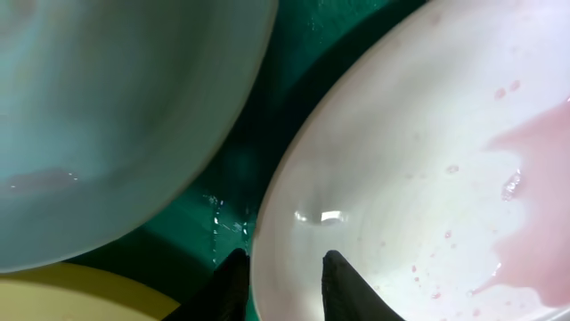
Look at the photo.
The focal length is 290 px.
From the viewpoint of this photo, pixel (386, 27) is eight centimetres away.
Along the camera's viewing axis, pixel (170, 16) is eight centimetres out.
The distance from the camera to pixel (67, 130) is nine centimetres.
